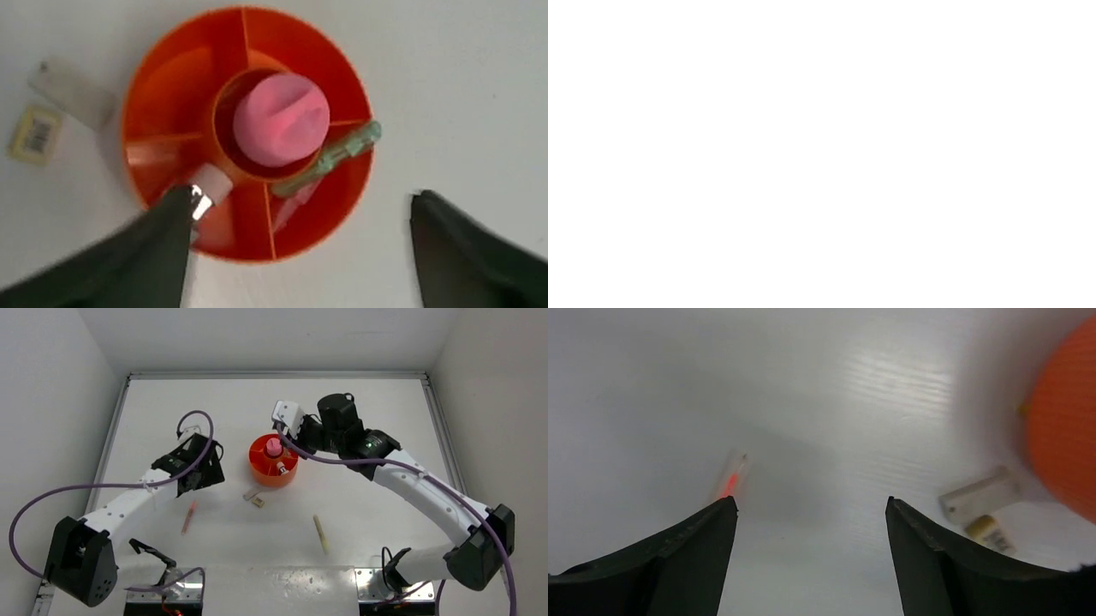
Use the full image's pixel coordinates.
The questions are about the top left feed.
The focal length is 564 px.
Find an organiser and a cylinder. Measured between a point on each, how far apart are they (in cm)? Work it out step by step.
Organiser: at (163, 105), depth ≈ 37.4 cm
Cylinder: at (279, 117), depth ≈ 26.6 cm
Difference across the image ≈ 8.4 cm
Depth difference = 37.4 - 26.6 = 10.8 cm
Distance = √(difference across the image² + depth difference²) = √(8.4² + 10.8²) = 13.7 cm
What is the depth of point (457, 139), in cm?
48.3
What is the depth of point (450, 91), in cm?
49.0
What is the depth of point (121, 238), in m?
0.106
